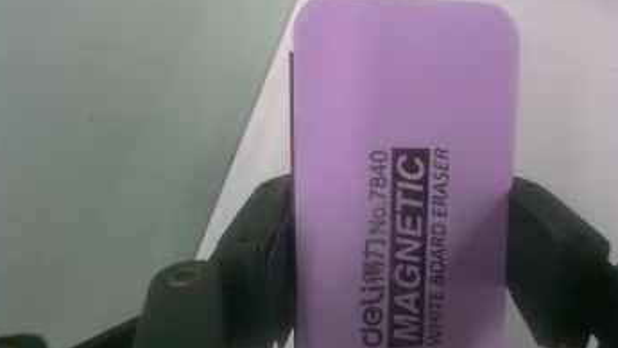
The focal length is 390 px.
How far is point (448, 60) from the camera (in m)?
0.080
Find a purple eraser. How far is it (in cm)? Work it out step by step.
Location: (403, 115)
Endpoints: (294, 194), (506, 194)
Apparent size = 506 - 294 = 212 px
Physical size: about 4.4 cm
Depth = focal length * physical size / apparent size = 390 * 4.4 / 212 = 8.1 cm
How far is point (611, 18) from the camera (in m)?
0.193
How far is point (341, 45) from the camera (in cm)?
7.7
